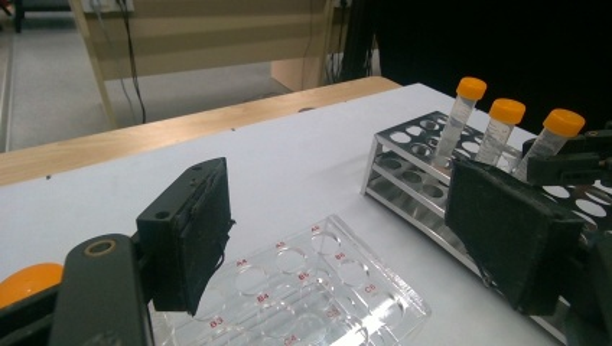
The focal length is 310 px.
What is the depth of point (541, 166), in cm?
23.0
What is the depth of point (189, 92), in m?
2.050
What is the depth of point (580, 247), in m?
0.067
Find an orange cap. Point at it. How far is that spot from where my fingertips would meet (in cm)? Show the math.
Where the fingertips would meet: pixel (333, 178), depth ≈ 11.2 cm
Orange cap: pixel (563, 121), depth ≈ 21.4 cm
Ahead = object depth - fingertip depth = 21.4 - 11.2 = 10.2 cm
Right of the fingertips ≈ 16.8 cm
Down from the fingertips ≈ -3.7 cm
Straight-line distance = sqrt(ahead^2 + right^2 + down^2) = sqrt(10.2^2 + 16.8^2 + (-3.7)^2) = 20.0 cm
